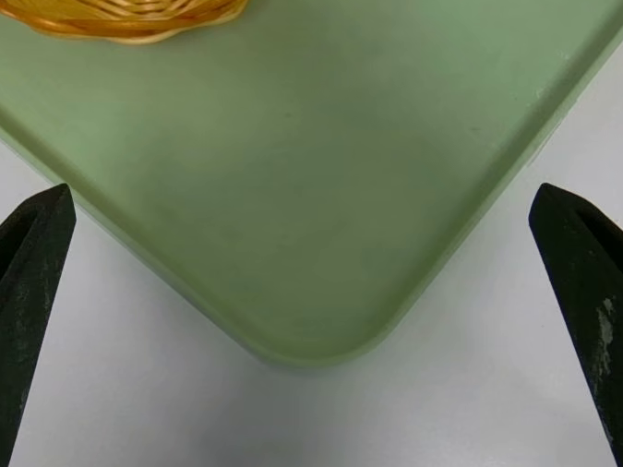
The surface at [2, 163] has a depth from the camera of 0.21 meters.
In camera coordinates, the surface at [111, 149] has a depth of 0.22 meters.
Between the surface at [280, 216] and the surface at [583, 310], the nearer to the camera turns out to be the surface at [583, 310].
The camera sees the surface at [229, 219] at a depth of 0.21 meters.
Looking through the camera, the surface at [375, 11] is about 0.22 meters away.
The Euclidean distance from the surface at [229, 219] to the surface at [280, 216] measures 0.02 meters.
